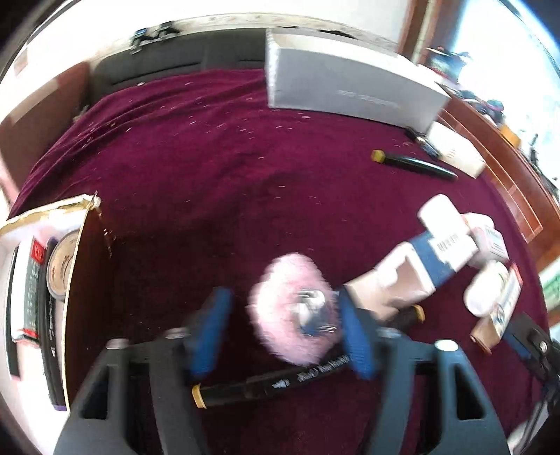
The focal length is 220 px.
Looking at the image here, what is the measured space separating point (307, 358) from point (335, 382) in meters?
0.032

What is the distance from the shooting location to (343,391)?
9.9 cm

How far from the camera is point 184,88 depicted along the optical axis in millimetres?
309

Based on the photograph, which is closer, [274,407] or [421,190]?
[274,407]

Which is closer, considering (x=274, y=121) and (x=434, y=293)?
(x=434, y=293)

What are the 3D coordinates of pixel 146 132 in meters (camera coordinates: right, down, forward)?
(-0.177, -0.138, 0.218)

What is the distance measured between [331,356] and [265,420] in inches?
2.10

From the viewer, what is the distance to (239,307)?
12.3 cm

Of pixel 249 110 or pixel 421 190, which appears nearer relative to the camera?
pixel 421 190

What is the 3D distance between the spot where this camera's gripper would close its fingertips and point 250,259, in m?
0.030

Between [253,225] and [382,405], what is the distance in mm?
136

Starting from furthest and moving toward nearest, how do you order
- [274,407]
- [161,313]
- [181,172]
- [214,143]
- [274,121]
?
1. [274,121]
2. [214,143]
3. [181,172]
4. [161,313]
5. [274,407]

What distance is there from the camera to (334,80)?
22.5cm

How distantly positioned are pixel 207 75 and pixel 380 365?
0.539 m

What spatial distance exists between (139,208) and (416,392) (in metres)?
0.257

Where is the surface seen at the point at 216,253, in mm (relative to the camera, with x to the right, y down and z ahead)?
(-43, 11, 140)

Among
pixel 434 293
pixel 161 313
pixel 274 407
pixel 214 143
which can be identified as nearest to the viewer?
pixel 274 407

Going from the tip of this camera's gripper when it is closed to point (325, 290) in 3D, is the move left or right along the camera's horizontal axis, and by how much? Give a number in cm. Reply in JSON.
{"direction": "right", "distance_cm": 2.4}

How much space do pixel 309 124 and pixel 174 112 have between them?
0.637 ft

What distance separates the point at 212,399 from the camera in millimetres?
79

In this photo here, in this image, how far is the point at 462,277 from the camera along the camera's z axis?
0.493 ft

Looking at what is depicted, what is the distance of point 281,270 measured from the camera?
0.357ft

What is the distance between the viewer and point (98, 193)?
158 mm

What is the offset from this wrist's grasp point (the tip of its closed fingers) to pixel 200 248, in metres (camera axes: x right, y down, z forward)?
(-0.055, -0.027, 0.010)

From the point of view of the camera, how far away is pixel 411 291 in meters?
0.107

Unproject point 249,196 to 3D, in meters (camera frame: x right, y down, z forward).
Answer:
(-0.025, -0.033, 0.171)

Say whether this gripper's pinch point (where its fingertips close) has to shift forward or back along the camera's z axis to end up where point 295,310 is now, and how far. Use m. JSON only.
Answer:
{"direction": "back", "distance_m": 0.032}
